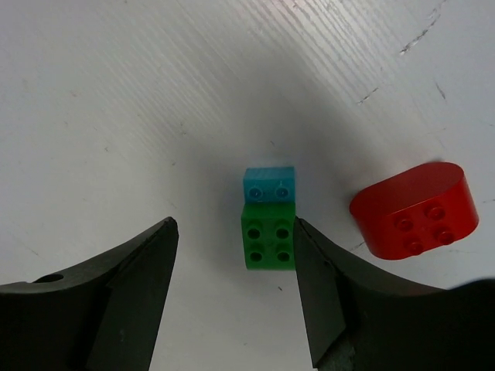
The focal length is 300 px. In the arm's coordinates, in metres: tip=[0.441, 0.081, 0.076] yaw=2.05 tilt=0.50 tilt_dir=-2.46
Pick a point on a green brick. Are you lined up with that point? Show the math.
Green brick: pixel (267, 223)
Where the gripper would land: (244, 192)
Error right in the picture ≈ 0.015 m
Error up in the picture ≈ -0.011 m
Picture right, in the arm's axes = (cos(yaw), sin(yaw)) = (cos(2.05), sin(2.05)) = (-0.461, 0.887)
Picture up, in the arm's axes = (-sin(yaw), cos(yaw)) = (-0.887, -0.461)
Move = error right × picture right + error up × picture up = 0.015 × (-0.461, 0.887) + (-0.011) × (-0.887, -0.461) = (0.003, 0.018) m
Target = tip + move = (0.441, 0.081) + (0.003, 0.018) = (0.444, 0.099) m
Length of the move = √(0.003² + 0.018²) = 0.018 m
Lined up (within 0.02 m)? 0.018 < 0.02, so yes
